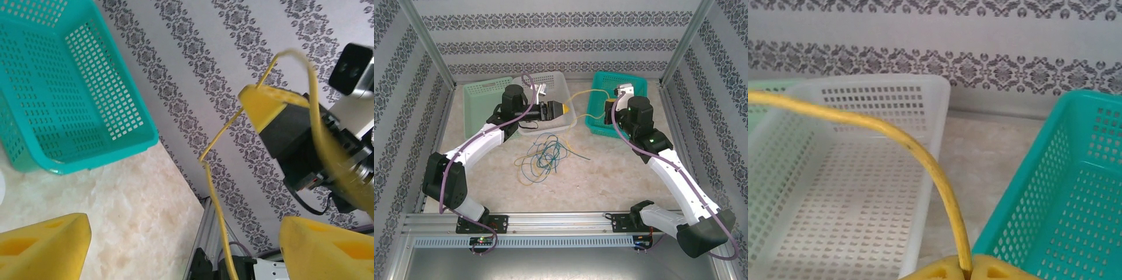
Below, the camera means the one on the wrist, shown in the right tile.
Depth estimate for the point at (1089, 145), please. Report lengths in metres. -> 0.469 m
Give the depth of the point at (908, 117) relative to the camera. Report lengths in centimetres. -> 56.0 cm
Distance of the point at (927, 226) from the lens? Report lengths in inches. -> 18.2 in
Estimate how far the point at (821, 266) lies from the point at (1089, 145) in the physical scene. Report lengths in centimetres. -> 38.9 cm
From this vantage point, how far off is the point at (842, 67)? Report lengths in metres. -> 0.680 m
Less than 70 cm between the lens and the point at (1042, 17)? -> Yes
